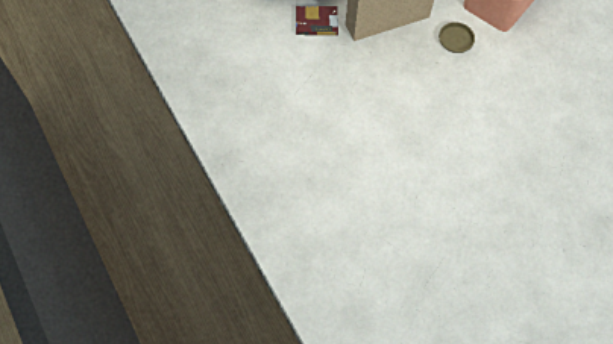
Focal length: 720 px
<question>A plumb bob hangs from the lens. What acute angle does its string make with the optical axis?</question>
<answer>25°</answer>
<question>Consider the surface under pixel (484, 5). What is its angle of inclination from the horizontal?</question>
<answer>90°</answer>
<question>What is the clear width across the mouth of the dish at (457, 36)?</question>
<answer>0.05 m</answer>
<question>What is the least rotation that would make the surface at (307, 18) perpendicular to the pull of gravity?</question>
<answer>0°</answer>
